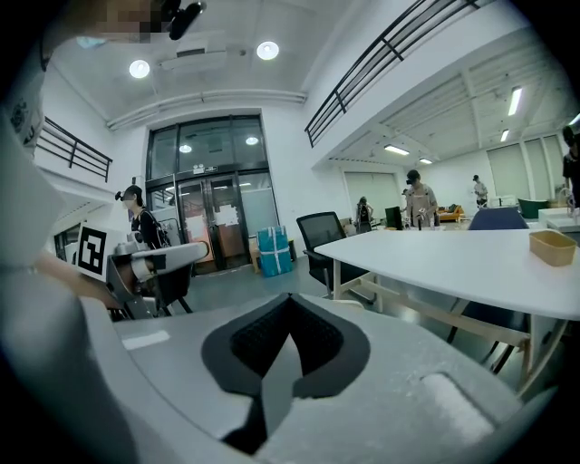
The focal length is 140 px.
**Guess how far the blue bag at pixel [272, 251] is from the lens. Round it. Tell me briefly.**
Approximately 2.4 metres.

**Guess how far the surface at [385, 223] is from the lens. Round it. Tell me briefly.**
Approximately 4.6 metres.

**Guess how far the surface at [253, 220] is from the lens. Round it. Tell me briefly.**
Approximately 3.6 metres.

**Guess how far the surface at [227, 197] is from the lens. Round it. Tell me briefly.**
Approximately 3.4 metres.

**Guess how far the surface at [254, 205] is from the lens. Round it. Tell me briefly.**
Approximately 3.6 metres.

